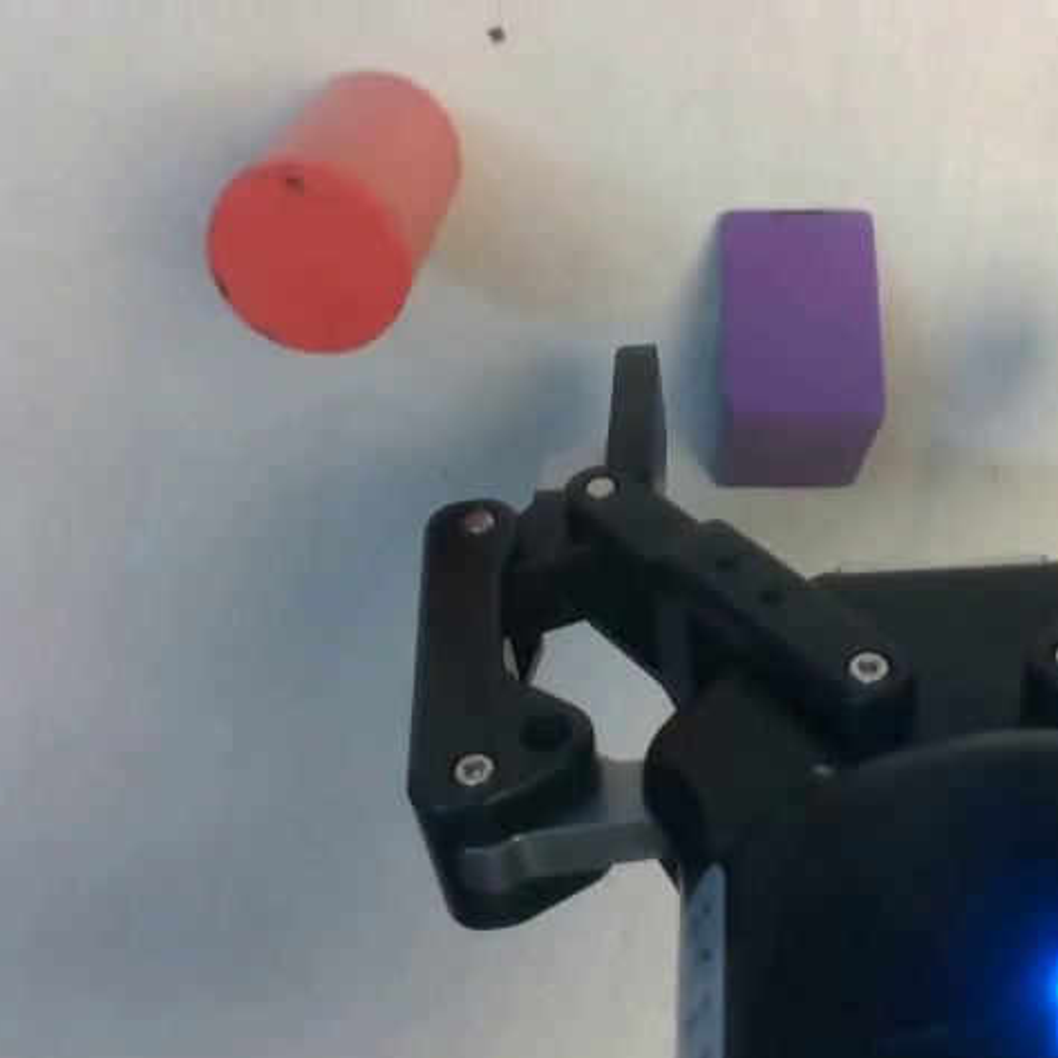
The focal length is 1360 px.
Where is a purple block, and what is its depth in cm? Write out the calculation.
Position in the image: (801, 341)
Opposite edges: (797, 211), (797, 486)
Span in the image = 486 - 211 = 275 px
True span: about 5.4 cm
Distance = focal length * true span / span in the image = 1360 * 5.4 / 275 = 26.7 cm
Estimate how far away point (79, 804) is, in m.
0.319
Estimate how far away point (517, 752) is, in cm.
14.4
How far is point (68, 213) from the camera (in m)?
0.250
